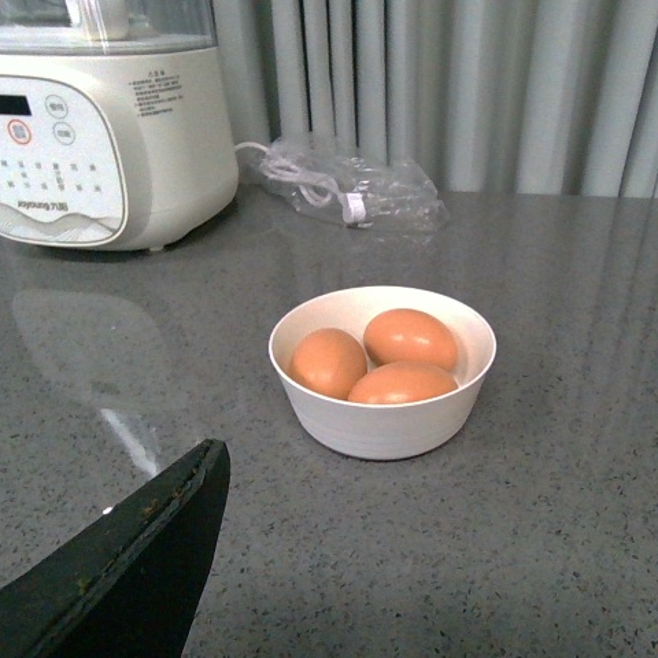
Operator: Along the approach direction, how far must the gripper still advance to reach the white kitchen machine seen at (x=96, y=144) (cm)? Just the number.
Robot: 35.5
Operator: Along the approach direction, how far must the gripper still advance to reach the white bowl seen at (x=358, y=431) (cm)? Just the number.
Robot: 12.0
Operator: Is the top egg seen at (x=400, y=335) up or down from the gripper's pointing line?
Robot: down
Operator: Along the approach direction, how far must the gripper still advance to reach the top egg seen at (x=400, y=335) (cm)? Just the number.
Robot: 18.9
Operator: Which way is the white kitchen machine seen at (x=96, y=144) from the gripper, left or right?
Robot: left
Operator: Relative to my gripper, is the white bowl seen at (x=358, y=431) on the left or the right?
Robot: left
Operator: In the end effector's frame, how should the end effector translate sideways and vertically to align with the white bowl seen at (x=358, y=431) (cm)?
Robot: 2.6 left and 9.4 down
